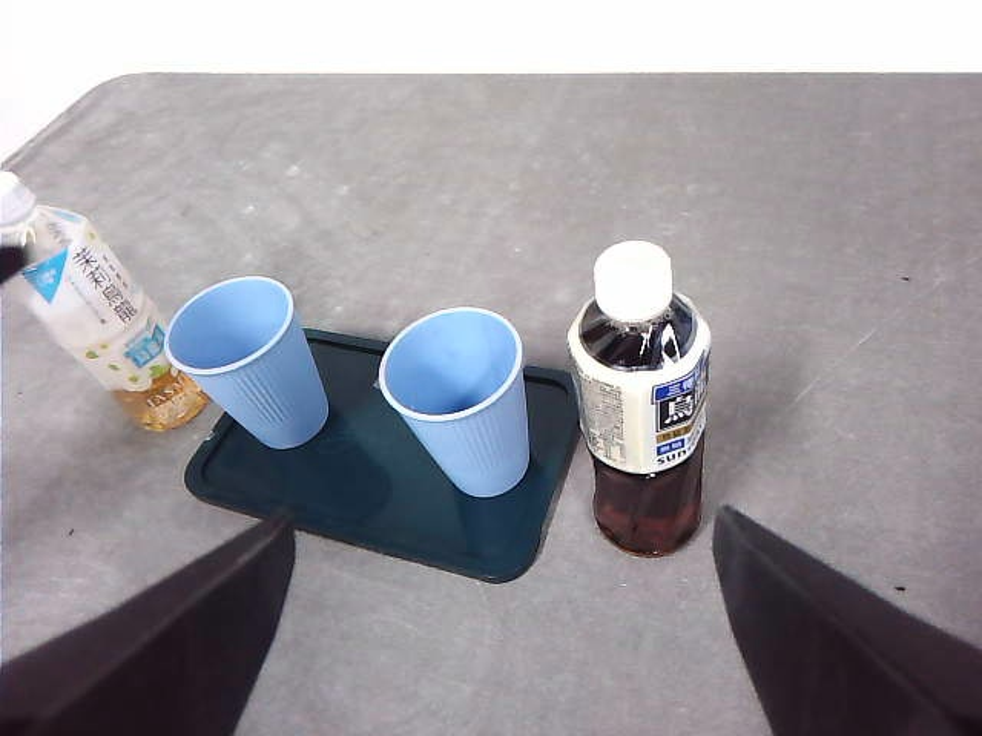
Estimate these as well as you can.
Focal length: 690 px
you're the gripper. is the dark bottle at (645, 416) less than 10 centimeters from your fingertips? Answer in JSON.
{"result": false}
